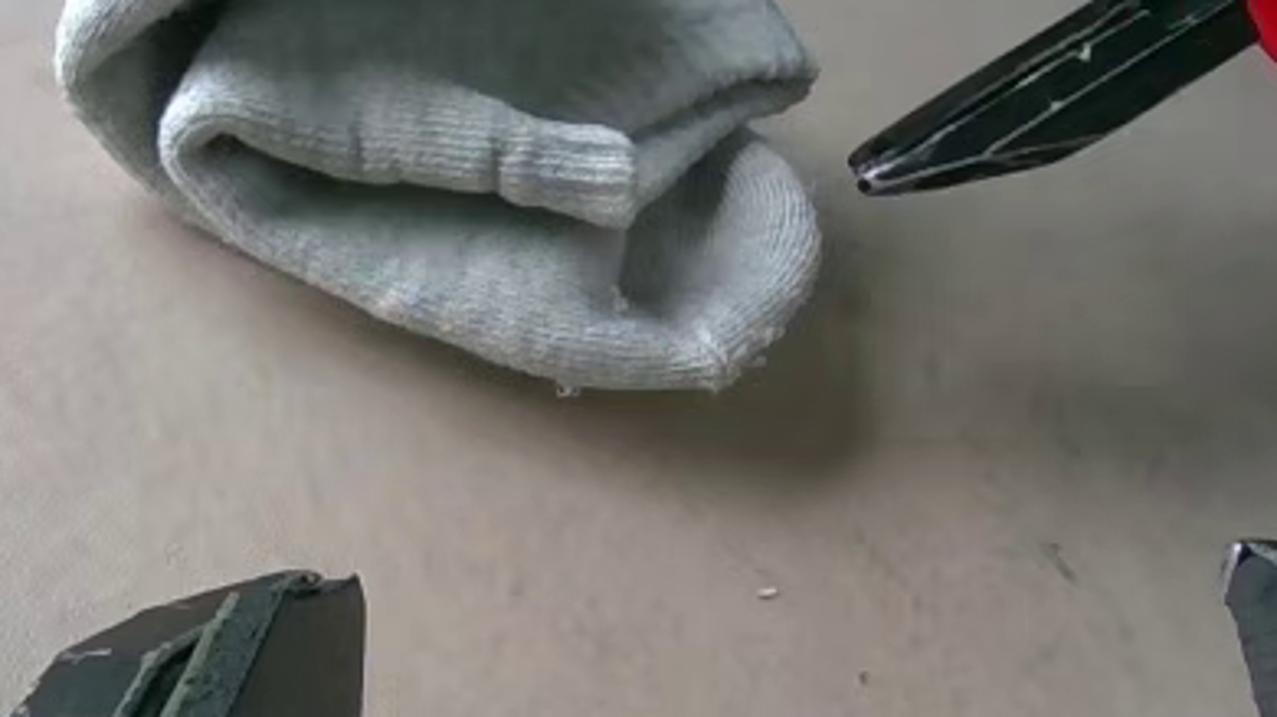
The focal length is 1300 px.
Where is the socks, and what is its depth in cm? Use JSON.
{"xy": [450, 90], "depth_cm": 19.5}
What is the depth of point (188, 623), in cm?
7.9
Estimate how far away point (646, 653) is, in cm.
18.6
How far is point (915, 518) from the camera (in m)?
0.222
